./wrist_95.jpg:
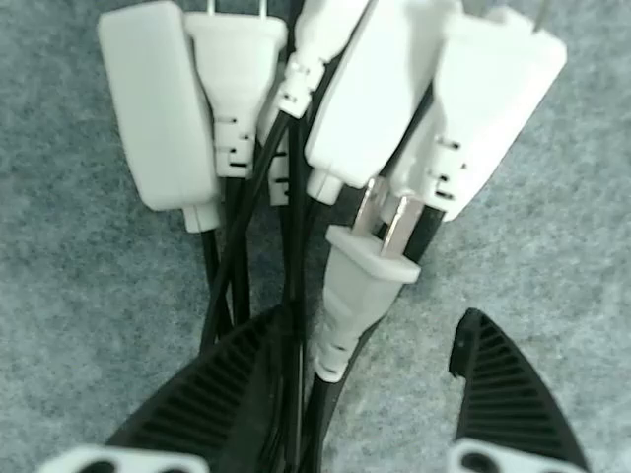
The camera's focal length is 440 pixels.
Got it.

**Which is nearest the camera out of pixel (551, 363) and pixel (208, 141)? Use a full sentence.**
For pixel (551, 363) versus pixel (208, 141), closer to the camera is pixel (208, 141).

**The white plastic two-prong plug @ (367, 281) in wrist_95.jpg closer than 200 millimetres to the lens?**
Yes.

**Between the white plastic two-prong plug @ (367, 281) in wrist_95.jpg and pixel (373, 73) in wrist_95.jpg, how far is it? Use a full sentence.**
Pixel (373, 73) in wrist_95.jpg and the white plastic two-prong plug @ (367, 281) in wrist_95.jpg sit about 48 millimetres from each other.

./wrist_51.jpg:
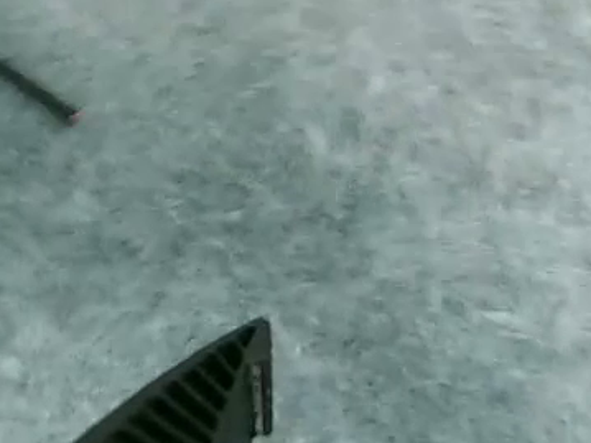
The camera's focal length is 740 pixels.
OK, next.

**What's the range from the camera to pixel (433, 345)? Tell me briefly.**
Pixel (433, 345) is at a depth of 176 millimetres.

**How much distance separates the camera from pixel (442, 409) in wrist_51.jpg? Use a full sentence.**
The distance from the camera to pixel (442, 409) in wrist_51.jpg is 174 millimetres.

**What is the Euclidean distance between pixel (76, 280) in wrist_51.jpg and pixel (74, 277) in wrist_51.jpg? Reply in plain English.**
Straight-line distance, pixel (76, 280) in wrist_51.jpg to pixel (74, 277) in wrist_51.jpg: 1 millimetre.

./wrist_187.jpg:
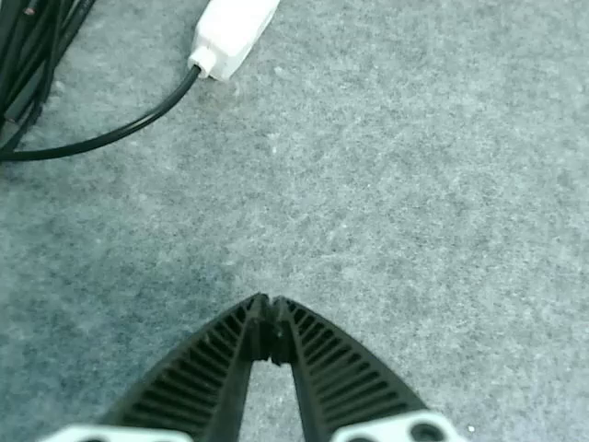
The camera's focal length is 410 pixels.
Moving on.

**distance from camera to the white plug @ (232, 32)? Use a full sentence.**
Along the camera's viewing axis, the white plug @ (232, 32) is 167 millimetres out.

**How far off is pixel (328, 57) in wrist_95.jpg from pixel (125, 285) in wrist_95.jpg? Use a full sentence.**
Between pixel (125, 285) in wrist_95.jpg and pixel (328, 57) in wrist_95.jpg, the distance is 95 millimetres.

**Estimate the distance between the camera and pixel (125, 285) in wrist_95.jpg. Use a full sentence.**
Along the camera's viewing axis, pixel (125, 285) in wrist_95.jpg is 143 millimetres out.

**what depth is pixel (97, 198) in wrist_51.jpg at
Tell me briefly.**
The camera depth at pixel (97, 198) in wrist_51.jpg is 180 millimetres.

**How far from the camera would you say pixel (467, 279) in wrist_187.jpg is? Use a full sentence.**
The picture puts pixel (467, 279) in wrist_187.jpg at a depth of 170 millimetres.

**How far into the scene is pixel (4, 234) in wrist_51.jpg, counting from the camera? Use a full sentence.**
From the look of it, pixel (4, 234) in wrist_51.jpg is 178 millimetres from the camera.

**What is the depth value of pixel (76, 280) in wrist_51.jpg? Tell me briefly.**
Pixel (76, 280) in wrist_51.jpg is at a depth of 177 millimetres.

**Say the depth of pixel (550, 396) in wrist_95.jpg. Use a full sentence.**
The camera is separated from pixel (550, 396) in wrist_95.jpg by 88 millimetres.

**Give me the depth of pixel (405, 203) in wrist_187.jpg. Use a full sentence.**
From where the picture was taken, pixel (405, 203) in wrist_187.jpg is about 177 millimetres away.

